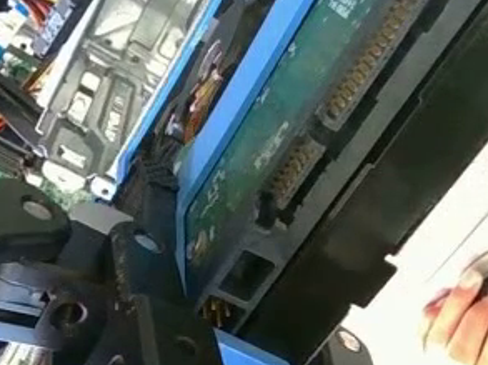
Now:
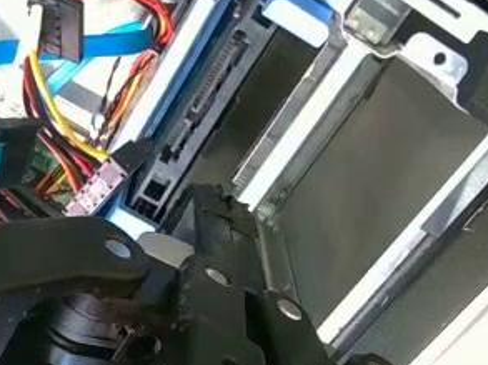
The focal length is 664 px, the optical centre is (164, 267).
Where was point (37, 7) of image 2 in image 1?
out of view
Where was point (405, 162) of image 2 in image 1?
hidden
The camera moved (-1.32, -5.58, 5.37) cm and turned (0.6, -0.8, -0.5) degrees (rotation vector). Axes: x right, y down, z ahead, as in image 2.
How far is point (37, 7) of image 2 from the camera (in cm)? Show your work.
Same point in image 1: out of view, so can't triangulate
Estimated depth ≈ 17.4 cm
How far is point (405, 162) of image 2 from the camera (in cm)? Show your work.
Same point in image 1: hidden, so can't triangulate
Estimated depth ≈ 23.9 cm
